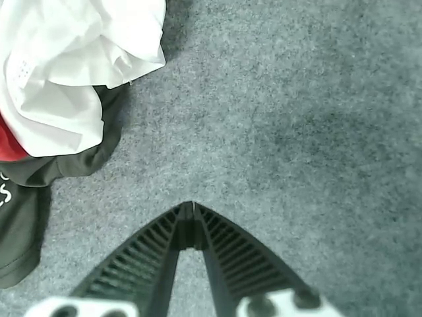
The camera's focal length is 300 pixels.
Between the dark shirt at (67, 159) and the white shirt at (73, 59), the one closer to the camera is the white shirt.
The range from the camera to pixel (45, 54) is 0.15 m.
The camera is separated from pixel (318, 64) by 0.21 m.
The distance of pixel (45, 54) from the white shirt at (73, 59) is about 0.02 m.
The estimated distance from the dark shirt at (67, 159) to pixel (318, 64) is 0.19 m.
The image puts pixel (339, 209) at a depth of 0.21 m.
